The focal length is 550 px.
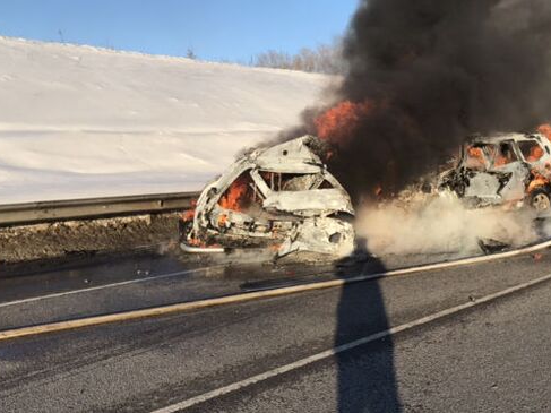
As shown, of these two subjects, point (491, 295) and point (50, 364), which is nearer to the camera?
point (50, 364)

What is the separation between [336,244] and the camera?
7.60 m

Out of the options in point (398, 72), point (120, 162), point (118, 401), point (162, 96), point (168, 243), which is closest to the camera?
point (118, 401)

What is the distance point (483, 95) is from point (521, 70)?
4.94ft

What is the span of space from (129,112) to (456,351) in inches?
851

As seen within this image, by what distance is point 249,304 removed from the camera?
6.02m

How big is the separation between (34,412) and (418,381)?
8.69 ft

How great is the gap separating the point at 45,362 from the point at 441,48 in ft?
36.9

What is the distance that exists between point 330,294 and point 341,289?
257 mm

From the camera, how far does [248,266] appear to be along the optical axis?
7.76 meters

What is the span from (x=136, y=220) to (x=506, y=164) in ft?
23.9

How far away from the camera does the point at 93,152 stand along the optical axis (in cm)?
1791

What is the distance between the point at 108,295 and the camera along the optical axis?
6.66 metres

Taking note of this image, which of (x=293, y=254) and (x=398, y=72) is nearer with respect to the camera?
(x=293, y=254)

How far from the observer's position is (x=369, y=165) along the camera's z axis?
9575mm

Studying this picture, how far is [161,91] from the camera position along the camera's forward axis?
2887cm

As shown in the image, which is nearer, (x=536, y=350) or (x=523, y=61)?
(x=536, y=350)

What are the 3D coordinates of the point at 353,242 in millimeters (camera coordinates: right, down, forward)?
(1094, 507, 7696)

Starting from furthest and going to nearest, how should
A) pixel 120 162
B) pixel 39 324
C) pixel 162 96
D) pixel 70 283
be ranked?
pixel 162 96, pixel 120 162, pixel 70 283, pixel 39 324

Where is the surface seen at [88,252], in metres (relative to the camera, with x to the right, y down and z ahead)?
(-3.08, 0.77, 9.29)

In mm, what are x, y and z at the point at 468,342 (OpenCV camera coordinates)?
(1659, 1164, 4670)

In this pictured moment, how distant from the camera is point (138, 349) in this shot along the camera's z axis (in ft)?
15.8

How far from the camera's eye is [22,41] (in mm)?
32138
